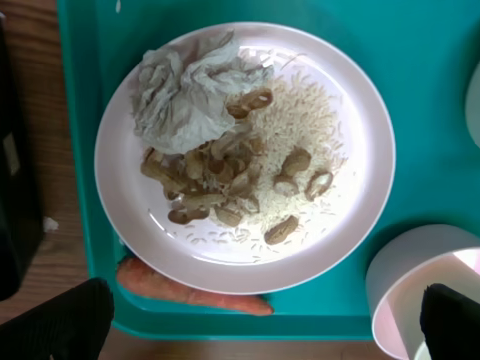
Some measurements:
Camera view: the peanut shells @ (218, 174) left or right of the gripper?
left

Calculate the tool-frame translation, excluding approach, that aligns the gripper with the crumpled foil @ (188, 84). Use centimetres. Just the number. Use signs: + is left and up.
(3.9, 4.4)

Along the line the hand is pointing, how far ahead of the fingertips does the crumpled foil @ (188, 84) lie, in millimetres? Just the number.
94

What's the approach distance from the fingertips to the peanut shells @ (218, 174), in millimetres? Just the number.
99

